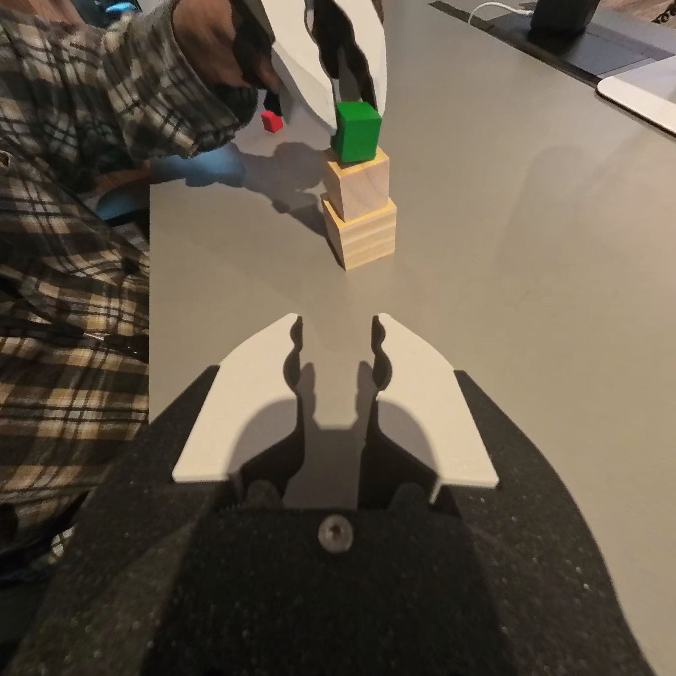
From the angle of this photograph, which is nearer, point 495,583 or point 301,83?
point 495,583

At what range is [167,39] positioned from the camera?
24.0 cm

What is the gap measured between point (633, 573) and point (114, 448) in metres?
0.384

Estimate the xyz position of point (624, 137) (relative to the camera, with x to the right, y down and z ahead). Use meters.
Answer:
(0.308, -0.217, 0.306)

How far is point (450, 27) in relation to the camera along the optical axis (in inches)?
19.74

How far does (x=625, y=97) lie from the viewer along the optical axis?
331 mm

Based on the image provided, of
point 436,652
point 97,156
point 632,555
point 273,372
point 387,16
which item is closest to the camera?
point 436,652

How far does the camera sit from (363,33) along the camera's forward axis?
18.0 cm

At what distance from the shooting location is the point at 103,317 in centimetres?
29.4

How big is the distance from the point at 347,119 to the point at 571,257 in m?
0.217

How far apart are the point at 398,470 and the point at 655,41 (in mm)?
681

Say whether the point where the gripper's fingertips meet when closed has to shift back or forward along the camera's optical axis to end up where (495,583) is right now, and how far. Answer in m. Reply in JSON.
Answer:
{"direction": "back", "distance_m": 0.100}

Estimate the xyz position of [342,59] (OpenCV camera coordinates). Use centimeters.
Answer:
(0.3, -20.2, 20.6)

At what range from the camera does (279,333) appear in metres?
0.110

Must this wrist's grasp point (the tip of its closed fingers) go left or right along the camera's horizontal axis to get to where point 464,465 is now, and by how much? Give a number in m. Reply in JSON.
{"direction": "right", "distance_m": 0.029}

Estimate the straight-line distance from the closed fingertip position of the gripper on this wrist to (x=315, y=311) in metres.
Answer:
0.114

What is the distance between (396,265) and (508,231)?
11.0cm

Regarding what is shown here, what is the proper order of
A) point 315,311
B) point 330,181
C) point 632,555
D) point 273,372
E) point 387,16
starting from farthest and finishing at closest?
point 387,16 > point 315,311 > point 330,181 > point 632,555 > point 273,372

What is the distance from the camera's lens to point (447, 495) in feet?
0.200

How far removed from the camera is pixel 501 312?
0.229 meters

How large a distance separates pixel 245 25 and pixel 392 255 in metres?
0.187

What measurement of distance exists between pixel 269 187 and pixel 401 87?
269mm

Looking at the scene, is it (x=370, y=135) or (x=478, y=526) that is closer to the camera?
(x=478, y=526)

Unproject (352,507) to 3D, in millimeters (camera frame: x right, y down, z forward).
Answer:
(9, 107, 179)

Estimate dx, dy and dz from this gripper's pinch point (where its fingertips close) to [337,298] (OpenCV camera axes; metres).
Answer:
(0.000, -0.027, 0.115)

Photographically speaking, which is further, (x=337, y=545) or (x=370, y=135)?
(x=370, y=135)

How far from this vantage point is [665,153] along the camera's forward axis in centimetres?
28.5
